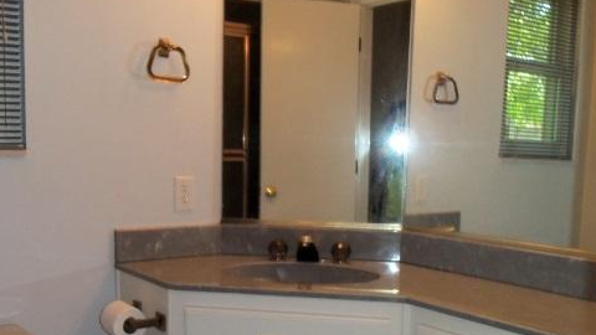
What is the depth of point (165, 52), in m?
2.015
